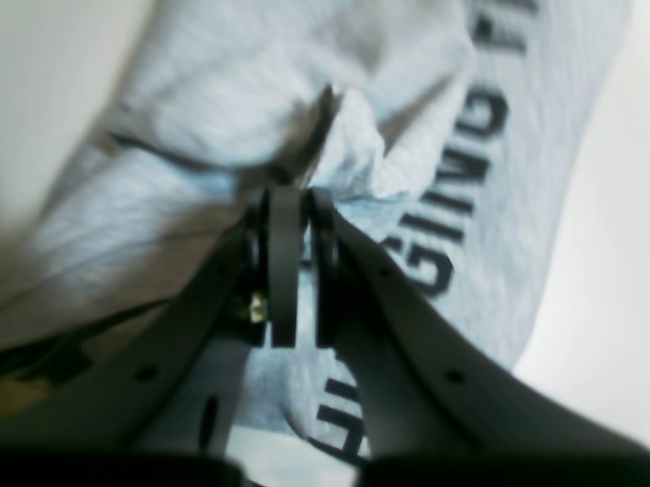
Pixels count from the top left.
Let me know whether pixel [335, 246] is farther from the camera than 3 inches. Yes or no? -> Yes.
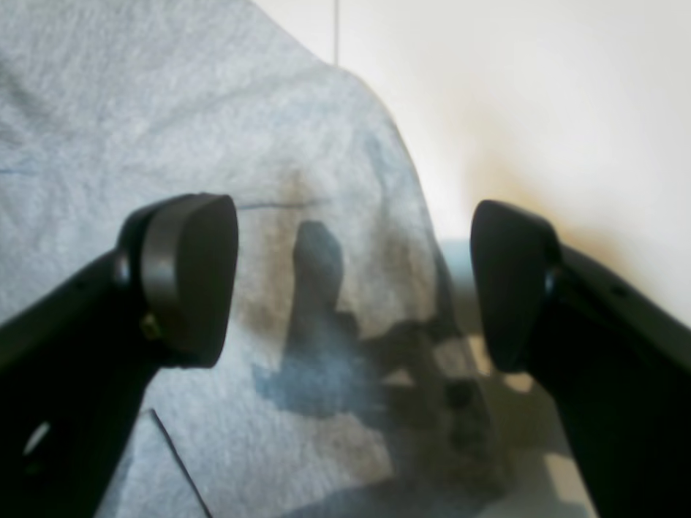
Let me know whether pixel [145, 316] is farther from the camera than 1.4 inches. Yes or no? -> Yes.
